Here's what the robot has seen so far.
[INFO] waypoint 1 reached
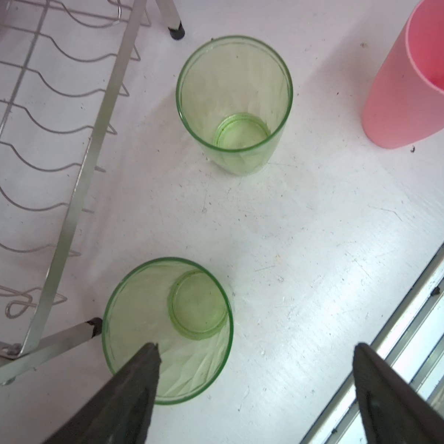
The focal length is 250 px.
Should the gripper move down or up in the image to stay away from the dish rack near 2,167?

Down.

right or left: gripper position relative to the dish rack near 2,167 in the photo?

Right.

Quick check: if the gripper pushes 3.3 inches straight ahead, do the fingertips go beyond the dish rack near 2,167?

No.

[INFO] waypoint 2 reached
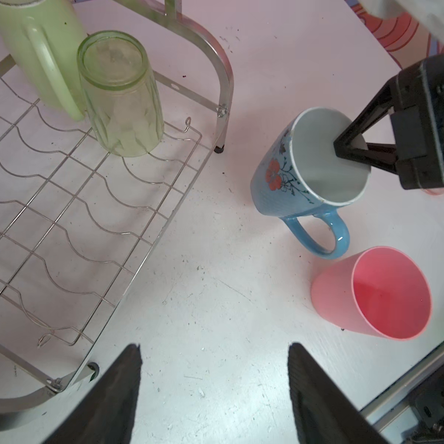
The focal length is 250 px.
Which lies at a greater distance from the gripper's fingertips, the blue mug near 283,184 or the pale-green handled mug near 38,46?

The pale-green handled mug.

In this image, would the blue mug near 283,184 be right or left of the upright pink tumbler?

Left.

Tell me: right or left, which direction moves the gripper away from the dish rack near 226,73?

Left.

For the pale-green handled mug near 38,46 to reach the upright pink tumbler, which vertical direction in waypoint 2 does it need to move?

Down.

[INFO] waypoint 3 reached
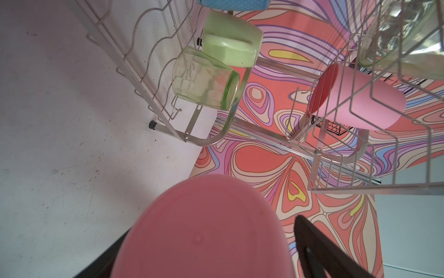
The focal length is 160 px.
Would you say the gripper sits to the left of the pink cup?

Yes.

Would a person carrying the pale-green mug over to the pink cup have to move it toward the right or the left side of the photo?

Right.

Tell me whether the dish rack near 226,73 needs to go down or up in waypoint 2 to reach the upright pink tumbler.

Down.

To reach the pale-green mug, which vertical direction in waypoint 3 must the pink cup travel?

Up.

